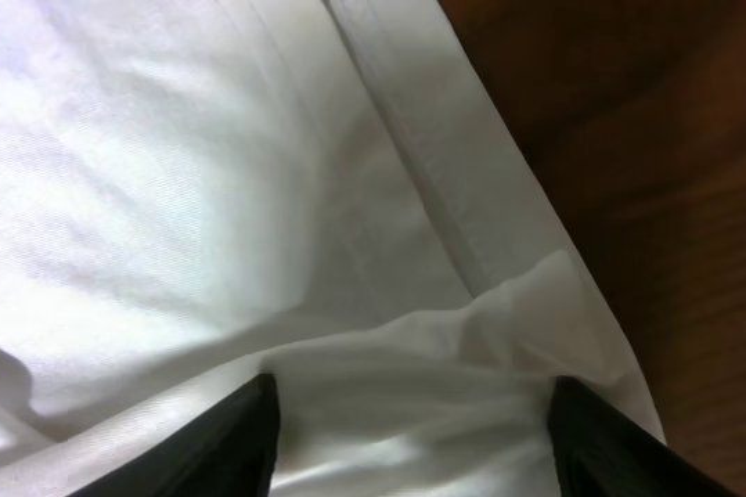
Which side of the fingers is the white cloth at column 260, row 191 on, and how far over?
1) left: 3 centimetres 2) right: 3 centimetres
Answer: 1
vertical offset of the white cloth from the tool axis in the end effector's frame?
1) up: 4 centimetres 2) down: 4 centimetres
Answer: 1
How far must the jaws travel forward to reach the level of the white cloth?
Answer: 2 centimetres
